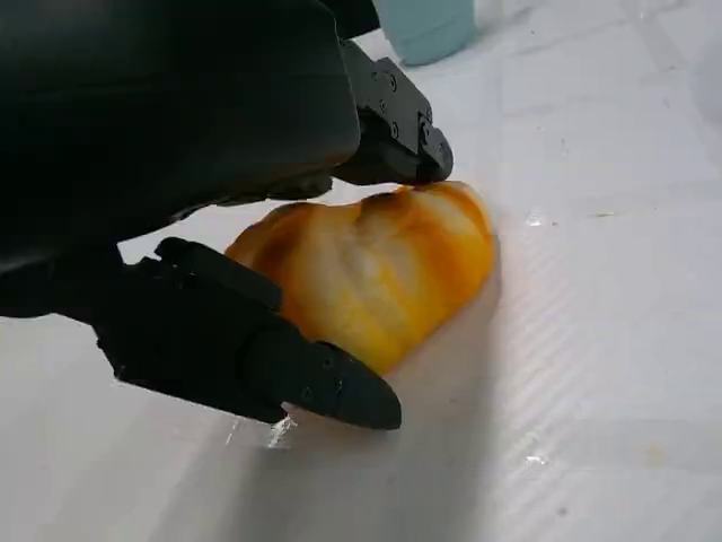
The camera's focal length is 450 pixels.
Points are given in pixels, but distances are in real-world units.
- Distance from the spot at 398,385 to the spot at 511,470? A rough figure will do.
- 46 mm
- Tell me how far it is between the spot at 320,510 and the spot at 32,465. A rough figure will do.
- 152 mm
- How far is the spot at 511,470 from where the picture was taken? A rough figure will do.
- 118 mm
- Find the distance between the spot at 398,385 and the camera. A rough figure will do.
- 152 mm
- So how far away from us is the spot at 32,465 in this picture? A rough figure will do.
- 197 mm
- Which is the far one, the spot at 320,510 or the spot at 138,122?
- the spot at 320,510
